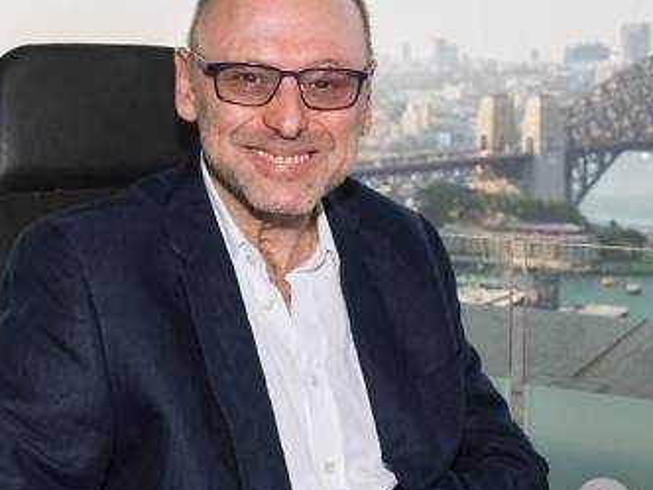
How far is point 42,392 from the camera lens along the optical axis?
1247 mm

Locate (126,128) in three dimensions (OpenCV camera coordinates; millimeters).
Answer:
(-263, -153, 1656)

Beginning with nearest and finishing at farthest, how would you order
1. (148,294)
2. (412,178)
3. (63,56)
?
(148,294) < (63,56) < (412,178)

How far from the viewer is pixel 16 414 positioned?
4.07 feet

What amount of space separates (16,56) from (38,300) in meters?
0.41

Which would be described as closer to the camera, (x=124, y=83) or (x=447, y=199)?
(x=124, y=83)

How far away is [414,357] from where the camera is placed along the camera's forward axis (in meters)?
1.51

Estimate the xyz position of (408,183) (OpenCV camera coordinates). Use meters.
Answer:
(0.17, -0.13, 2.67)

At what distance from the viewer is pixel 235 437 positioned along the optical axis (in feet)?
4.34

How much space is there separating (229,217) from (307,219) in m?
0.10

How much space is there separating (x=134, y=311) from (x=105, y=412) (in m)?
0.11

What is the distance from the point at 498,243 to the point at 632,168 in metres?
1.12

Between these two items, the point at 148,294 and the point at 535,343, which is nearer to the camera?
the point at 148,294

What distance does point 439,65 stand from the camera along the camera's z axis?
9.36ft

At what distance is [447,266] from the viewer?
1.64m

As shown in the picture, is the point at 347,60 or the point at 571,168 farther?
the point at 571,168

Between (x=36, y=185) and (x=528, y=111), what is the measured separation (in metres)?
1.74

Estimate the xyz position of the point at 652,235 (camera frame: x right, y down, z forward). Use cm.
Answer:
(63, -2, 255)

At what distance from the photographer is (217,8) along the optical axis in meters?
1.43

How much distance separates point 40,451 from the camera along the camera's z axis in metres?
1.24

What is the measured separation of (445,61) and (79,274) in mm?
1731

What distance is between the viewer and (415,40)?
2.73 meters

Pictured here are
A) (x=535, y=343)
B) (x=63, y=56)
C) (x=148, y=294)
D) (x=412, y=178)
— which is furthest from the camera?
(x=412, y=178)
